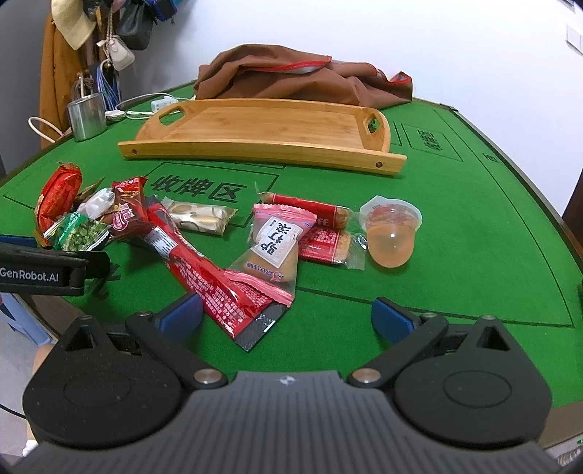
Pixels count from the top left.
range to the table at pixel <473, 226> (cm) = 23.3
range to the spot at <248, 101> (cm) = 49.0
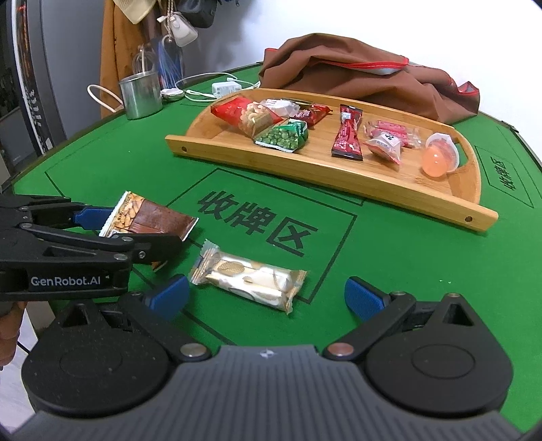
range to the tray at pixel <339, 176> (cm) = 22.1
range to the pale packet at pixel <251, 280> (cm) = 15.0
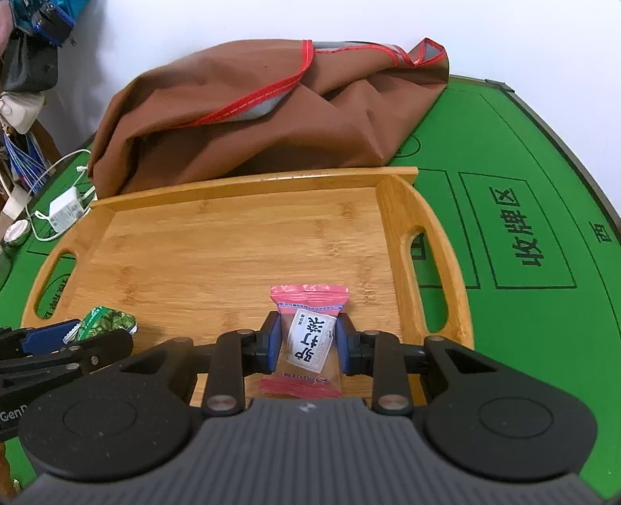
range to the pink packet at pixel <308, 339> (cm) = 13.8
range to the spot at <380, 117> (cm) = 28.7
